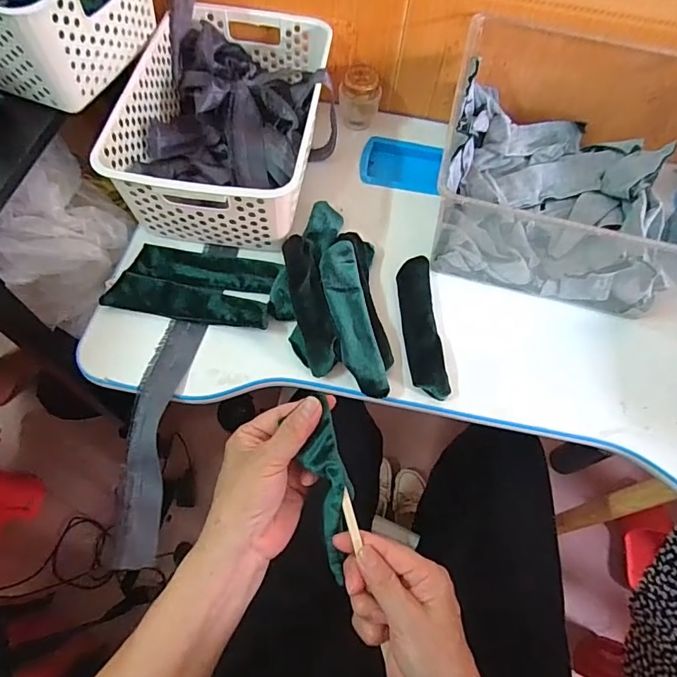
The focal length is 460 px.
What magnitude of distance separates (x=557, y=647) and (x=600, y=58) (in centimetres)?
72.2

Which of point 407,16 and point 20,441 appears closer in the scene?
point 407,16

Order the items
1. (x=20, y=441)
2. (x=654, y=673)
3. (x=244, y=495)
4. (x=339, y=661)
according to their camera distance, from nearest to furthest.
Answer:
(x=244, y=495) < (x=339, y=661) < (x=654, y=673) < (x=20, y=441)

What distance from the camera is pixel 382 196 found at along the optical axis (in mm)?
617

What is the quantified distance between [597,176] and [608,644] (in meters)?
0.93

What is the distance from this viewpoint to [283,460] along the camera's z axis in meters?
0.33

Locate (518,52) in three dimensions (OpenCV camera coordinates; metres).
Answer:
(0.235, -0.373, 0.606)

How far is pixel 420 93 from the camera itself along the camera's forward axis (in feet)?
2.21

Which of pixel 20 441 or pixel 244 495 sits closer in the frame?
pixel 244 495

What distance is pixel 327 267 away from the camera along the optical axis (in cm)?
51.0

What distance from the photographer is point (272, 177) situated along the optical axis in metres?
0.56

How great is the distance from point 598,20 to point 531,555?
640 millimetres

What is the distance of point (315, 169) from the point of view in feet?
2.06

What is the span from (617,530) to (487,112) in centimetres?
95.8

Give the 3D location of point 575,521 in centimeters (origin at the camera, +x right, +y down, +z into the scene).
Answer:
(41.0, 31.7, 80.3)

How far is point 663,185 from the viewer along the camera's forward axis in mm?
665

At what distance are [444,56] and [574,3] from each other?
158 mm

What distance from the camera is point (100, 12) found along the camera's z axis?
49.4 centimetres

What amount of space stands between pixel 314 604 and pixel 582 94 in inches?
29.86

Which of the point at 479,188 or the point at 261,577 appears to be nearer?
the point at 261,577

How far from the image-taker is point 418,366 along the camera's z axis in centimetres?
48.4

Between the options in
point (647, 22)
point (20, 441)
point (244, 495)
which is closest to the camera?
point (244, 495)

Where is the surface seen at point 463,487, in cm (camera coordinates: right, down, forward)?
(15.7, 18.7, 57.9)
